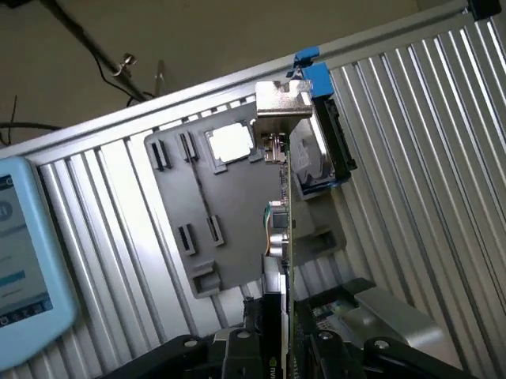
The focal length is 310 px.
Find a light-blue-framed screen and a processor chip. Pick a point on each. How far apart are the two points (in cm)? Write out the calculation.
Light-blue-framed screen: at (24, 260), depth ~ 35.5 cm
Processor chip: at (232, 142), depth ~ 38.7 cm
Difference in the image plane ~ 27.7 cm
Depth difference = 38.7 - 35.5 = 3.2 cm
Distance = sqrt(difference in the image plane**2 + depth difference**2) = sqrt(27.7**2 + 3.2**2) = 27.9 cm
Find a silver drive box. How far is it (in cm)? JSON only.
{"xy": [320, 154], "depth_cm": 26.2}
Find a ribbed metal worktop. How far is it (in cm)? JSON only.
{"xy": [411, 118], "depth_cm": 42.2}
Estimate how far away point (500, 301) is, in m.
0.417
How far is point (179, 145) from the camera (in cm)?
37.5
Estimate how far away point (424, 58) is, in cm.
42.8
